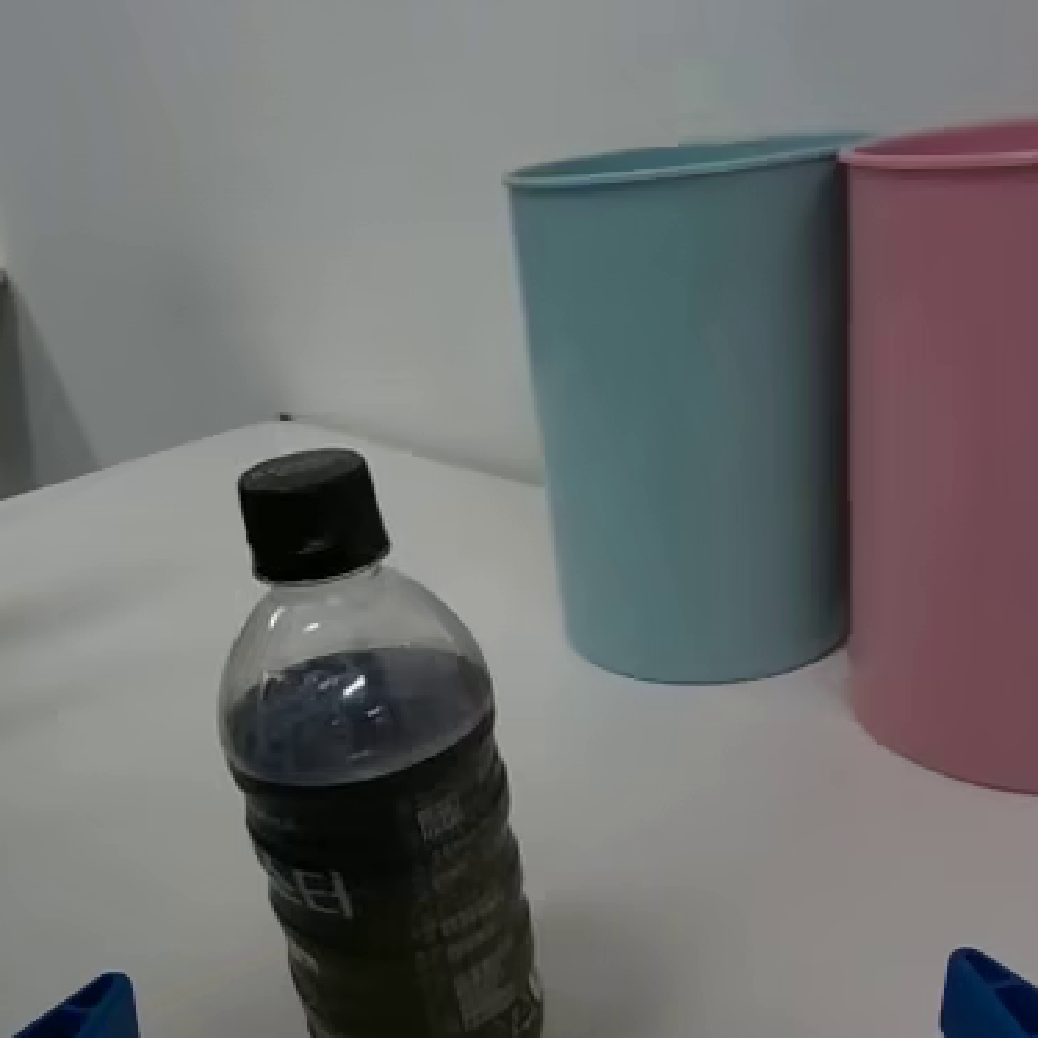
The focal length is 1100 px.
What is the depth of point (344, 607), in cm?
25.0
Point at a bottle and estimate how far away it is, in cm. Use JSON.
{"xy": [380, 795], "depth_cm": 25.1}
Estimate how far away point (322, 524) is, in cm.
23.9
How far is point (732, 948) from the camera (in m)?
0.357
